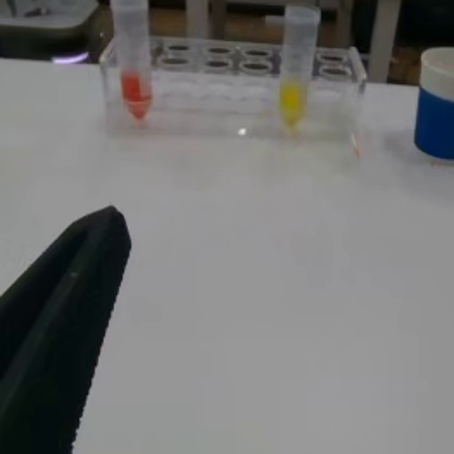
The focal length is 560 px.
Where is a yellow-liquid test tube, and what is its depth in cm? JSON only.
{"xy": [301, 14], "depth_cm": 49.7}
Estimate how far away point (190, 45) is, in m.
0.562
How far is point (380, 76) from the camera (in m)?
1.878
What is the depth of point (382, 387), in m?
0.332
